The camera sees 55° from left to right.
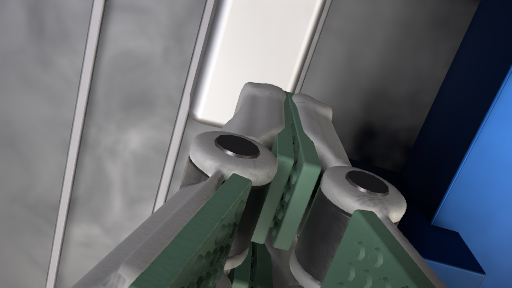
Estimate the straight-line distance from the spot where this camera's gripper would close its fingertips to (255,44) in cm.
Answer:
16.6

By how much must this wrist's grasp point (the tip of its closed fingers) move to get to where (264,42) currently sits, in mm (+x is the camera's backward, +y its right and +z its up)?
(-150, 4, 72)

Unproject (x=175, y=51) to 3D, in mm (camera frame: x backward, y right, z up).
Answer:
(-325, -53, 61)

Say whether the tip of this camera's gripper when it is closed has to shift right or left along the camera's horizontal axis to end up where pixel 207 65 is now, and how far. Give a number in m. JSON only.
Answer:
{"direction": "left", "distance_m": 0.029}

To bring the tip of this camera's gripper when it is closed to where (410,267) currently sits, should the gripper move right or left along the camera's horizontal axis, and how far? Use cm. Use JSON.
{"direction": "right", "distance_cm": 2.0}

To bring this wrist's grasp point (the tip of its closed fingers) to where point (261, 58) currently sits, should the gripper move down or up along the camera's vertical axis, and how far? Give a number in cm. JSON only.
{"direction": "up", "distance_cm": 6.3}

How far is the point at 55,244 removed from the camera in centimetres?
37.6

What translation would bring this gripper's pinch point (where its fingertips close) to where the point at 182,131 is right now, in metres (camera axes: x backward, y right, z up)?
(-0.211, -0.052, 0.022)

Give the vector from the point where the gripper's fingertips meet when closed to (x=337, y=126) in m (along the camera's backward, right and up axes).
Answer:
(-0.216, 0.056, 0.026)

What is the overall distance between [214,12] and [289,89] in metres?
0.063

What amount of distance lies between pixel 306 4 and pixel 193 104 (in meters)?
0.088

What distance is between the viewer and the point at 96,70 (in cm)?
33.0

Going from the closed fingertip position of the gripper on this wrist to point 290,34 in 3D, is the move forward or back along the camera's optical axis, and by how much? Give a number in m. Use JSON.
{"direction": "forward", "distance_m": 0.150}

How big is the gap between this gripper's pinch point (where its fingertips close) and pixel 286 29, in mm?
169

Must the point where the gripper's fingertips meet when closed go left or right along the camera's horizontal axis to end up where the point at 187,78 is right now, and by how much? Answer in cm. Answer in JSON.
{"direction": "left", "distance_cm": 4.7}

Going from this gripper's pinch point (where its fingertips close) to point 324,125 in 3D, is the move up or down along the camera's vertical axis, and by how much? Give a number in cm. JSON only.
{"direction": "up", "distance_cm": 1.8}

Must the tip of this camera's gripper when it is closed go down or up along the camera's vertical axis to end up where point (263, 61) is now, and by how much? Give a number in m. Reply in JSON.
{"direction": "up", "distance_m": 0.062}

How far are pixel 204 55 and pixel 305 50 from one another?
5.9 cm

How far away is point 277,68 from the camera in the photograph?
0.938ft

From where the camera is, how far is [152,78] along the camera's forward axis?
1.089 ft
